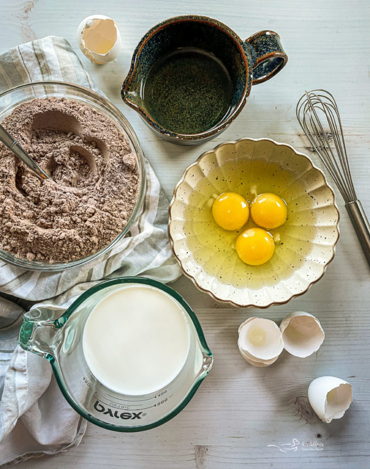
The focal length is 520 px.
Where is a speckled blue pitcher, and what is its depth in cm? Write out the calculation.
Pixel: (197, 76)
Edge pixels: (126, 102), (280, 44)
Size in pixels = sqrt((280 - 126)**2 + (102 - 44)**2) = 165 px
True size ~ 15.8 cm
Depth = focal length * true size / size in pixels = 520 * 15.8 / 165 = 49.8 cm
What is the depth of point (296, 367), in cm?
53.1
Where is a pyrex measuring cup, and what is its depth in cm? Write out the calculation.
Pixel: (84, 380)
Edge pixels: (22, 326), (191, 396)
Size in pixels = sqrt((191 - 22)**2 + (396 - 326)**2) = 183 px
True size ~ 15.6 cm
Depth = focal length * true size / size in pixels = 520 * 15.6 / 183 = 44.3 cm
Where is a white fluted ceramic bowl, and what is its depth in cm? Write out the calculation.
Pixel: (291, 237)
Edge pixels: (170, 206), (337, 239)
Size in pixels = sqrt((337 - 170)**2 + (239 - 206)**2) = 170 px
True size ~ 16.5 cm
Depth = focal length * true size / size in pixels = 520 * 16.5 / 170 = 50.5 cm
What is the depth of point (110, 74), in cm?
52.6
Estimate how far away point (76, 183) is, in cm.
47.5
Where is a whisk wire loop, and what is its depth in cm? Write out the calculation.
Pixel: (326, 136)
Edge pixels: (310, 91), (350, 201)
Size in pixels = sqrt((350 - 310)**2 + (201 - 91)**2) = 117 px
True size ~ 11.9 cm
Depth = focal length * true size / size in pixels = 520 * 11.9 / 117 = 52.9 cm
